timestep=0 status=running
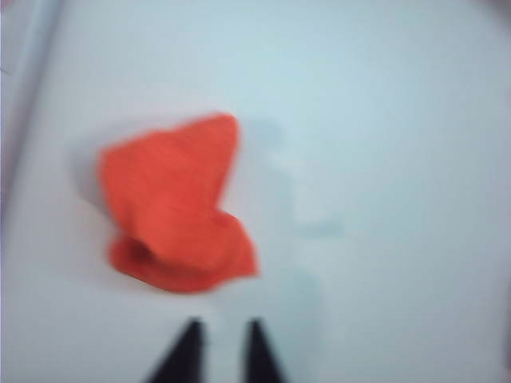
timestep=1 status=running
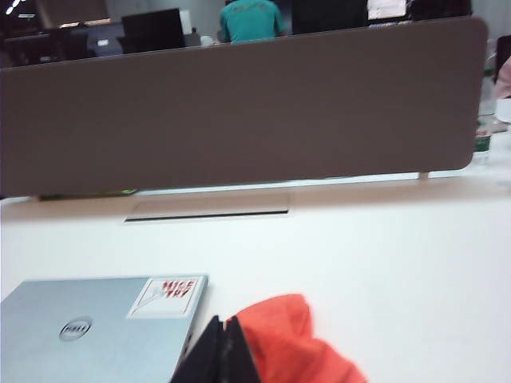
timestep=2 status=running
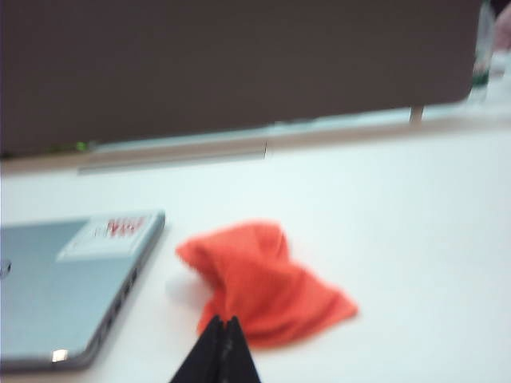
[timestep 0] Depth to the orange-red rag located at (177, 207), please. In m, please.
0.277 meters

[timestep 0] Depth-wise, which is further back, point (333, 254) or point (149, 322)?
point (333, 254)

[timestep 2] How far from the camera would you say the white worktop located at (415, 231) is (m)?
0.399 meters

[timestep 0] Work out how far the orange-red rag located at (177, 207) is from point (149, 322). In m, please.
0.111 meters

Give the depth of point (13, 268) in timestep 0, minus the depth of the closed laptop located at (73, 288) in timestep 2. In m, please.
-0.087 meters

